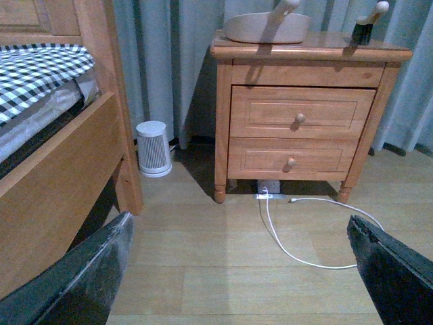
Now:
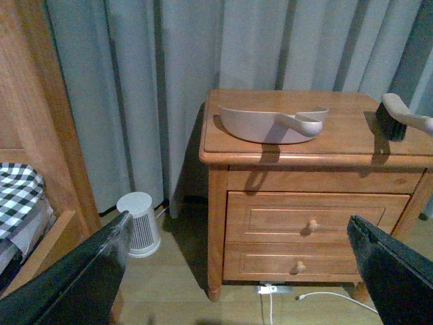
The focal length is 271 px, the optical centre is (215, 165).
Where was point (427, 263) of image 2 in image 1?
on the gripper
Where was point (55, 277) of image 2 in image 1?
on the gripper
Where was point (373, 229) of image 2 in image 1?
on the gripper
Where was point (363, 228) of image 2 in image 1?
on the gripper
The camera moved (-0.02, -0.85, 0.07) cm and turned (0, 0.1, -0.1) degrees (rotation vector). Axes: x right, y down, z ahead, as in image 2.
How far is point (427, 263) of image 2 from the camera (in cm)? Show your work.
Same point in image 1: it moves with the camera, so can't triangulate
Depth by eye ≈ 7.5 cm
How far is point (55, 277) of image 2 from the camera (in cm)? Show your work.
Same point in image 1: it moves with the camera, so can't triangulate
Depth by eye ≈ 6.8 cm
